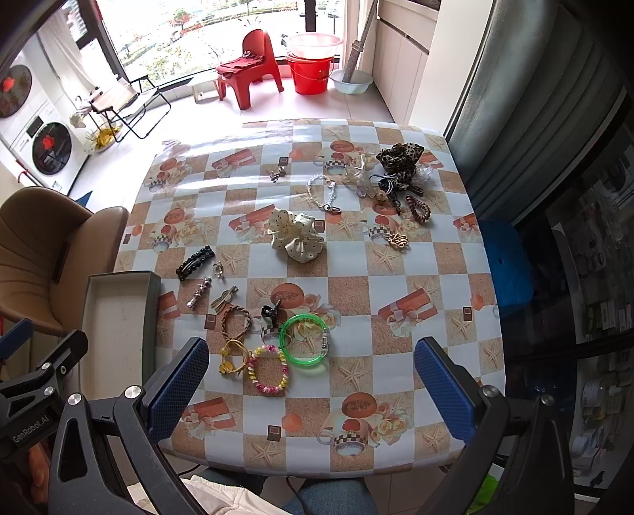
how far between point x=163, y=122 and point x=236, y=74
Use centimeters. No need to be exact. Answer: My estimate is 81 centimeters.
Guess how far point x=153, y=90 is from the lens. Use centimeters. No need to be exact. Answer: About 130 centimeters.
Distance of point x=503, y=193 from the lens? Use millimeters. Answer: About 513 millimeters.
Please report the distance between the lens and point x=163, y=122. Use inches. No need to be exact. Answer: It's roughly 58 inches from the lens.
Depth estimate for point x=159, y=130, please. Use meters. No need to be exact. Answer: The camera is 1.44 meters from point x=159, y=130.
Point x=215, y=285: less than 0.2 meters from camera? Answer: No
